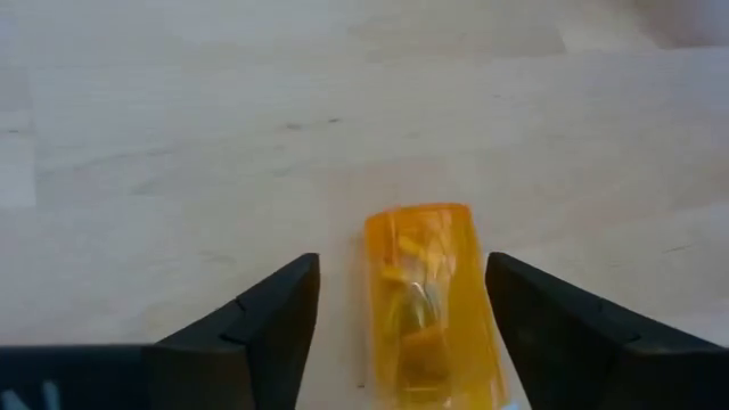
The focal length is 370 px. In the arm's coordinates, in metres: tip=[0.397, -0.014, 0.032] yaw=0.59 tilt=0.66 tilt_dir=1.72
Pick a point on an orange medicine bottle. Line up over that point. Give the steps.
Orange medicine bottle: at (427, 302)
Where the gripper would land: (402, 272)
Offset right in the image ≈ 0.004 m
Offset up in the image ≈ -0.009 m
Image right, in the arm's axes = (cos(yaw), sin(yaw)) = (cos(0.59), sin(0.59)) = (0.831, 0.556)
Image up, in the arm's axes = (-sin(yaw), cos(yaw)) = (-0.556, 0.831)
Move = offset right · image right + offset up · image up = 0.004 · (0.831, 0.556) + (-0.009) · (-0.556, 0.831) = (0.008, -0.005) m
Goal = tip + move = (0.397, -0.014) + (0.008, -0.005) = (0.405, -0.019) m
Distance to move = √(0.008² + (-0.005)²) = 0.009 m
Lined up before moving (within 0.02 m)? 0.009 < 0.02, so yes
